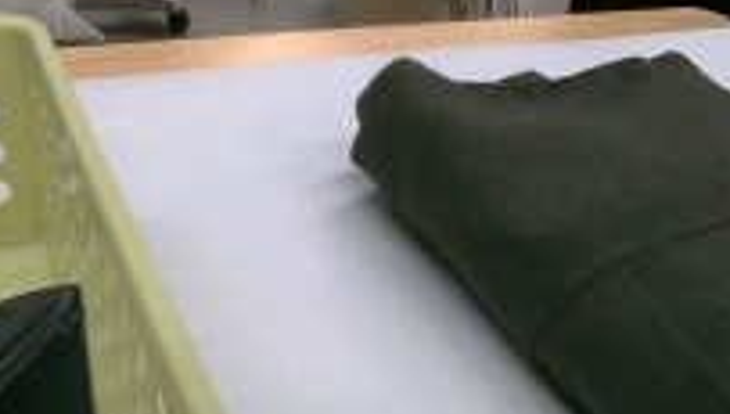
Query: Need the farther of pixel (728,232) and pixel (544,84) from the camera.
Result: Pixel (544,84)
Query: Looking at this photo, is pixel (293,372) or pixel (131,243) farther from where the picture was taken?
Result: Pixel (293,372)
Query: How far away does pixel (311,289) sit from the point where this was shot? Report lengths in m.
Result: 0.291 meters
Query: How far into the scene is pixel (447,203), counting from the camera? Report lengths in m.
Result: 0.288 meters
